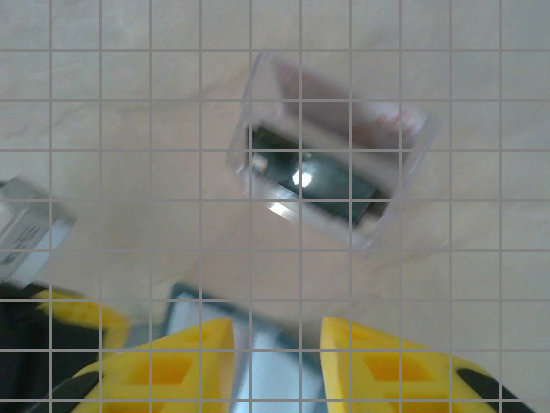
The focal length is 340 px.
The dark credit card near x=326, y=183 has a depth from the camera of 19.2 cm.
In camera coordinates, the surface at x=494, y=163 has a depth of 20.0 cm.
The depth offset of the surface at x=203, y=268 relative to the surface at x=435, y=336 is 6.0 cm.
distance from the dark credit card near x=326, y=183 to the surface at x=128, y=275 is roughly 20.3 cm
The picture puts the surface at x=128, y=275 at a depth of 29.7 cm.
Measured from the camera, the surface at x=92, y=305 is 22.4 cm away.
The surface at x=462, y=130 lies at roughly 20.6 cm from the camera.
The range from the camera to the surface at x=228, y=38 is 26.4 cm.
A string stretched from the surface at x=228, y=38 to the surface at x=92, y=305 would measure 22.0 cm.
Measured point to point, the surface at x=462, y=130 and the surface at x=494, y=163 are 2.7 cm apart.
